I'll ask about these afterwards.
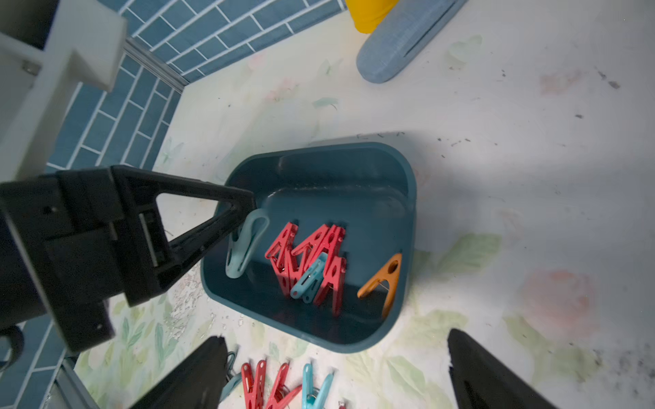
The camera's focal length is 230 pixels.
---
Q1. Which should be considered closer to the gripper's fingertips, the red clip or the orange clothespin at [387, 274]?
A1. the orange clothespin

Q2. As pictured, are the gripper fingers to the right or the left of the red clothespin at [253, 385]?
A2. right

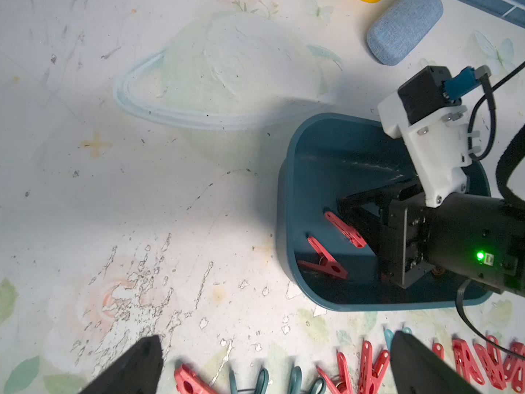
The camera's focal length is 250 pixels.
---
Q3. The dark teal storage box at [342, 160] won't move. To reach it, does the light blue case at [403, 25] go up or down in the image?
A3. down

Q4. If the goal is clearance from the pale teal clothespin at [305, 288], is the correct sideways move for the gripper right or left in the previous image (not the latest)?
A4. right

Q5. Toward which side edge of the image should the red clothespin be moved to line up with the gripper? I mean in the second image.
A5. left

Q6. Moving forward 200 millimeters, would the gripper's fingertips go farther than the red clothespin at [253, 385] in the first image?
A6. yes

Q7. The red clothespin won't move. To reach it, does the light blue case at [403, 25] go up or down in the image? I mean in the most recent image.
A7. down

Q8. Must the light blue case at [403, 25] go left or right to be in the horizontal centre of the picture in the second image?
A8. left

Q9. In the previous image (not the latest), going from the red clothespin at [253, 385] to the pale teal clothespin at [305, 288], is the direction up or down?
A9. up

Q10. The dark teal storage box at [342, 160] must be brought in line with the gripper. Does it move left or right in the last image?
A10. left

